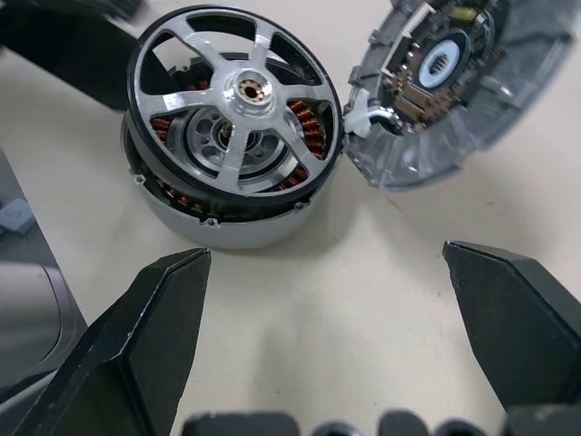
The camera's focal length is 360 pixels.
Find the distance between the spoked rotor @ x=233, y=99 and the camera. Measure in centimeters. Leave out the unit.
13.3
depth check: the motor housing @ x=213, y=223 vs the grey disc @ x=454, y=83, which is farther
motor housing
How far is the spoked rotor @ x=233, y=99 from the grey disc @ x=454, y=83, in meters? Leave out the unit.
0.077
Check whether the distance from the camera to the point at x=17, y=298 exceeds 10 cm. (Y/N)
Y
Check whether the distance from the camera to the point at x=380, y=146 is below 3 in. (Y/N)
N
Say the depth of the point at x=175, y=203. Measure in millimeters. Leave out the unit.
139
